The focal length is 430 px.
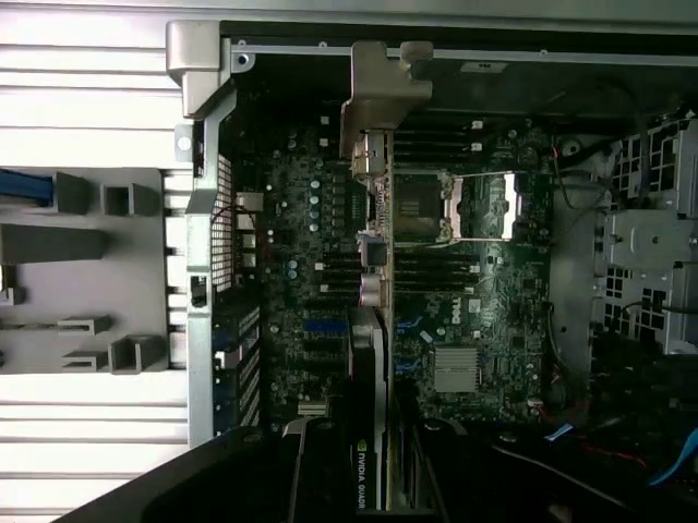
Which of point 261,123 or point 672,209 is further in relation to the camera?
point 261,123

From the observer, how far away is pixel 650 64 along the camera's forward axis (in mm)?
273

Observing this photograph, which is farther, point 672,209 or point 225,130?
point 672,209

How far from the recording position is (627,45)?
0.270m

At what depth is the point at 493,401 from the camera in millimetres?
435

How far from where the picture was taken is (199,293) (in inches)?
10.72

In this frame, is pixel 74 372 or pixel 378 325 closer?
pixel 378 325

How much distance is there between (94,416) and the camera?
1.480ft

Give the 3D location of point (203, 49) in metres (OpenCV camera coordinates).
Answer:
(-0.089, -0.134, 0.262)

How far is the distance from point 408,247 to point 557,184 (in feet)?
0.537

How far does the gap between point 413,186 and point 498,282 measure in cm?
12.8

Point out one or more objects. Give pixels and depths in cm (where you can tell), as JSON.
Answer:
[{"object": "motherboard", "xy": [295, 251], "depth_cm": 42.2}, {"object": "gpu", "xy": [373, 274]}]

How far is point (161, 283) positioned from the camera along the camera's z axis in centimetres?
43.8

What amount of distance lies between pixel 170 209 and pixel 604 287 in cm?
45.2

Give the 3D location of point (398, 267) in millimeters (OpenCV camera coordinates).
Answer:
(50, 1, 423)

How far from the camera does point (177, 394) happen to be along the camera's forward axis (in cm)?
45.0

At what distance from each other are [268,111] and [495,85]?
20.5cm

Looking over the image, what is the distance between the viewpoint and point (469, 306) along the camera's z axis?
428 mm
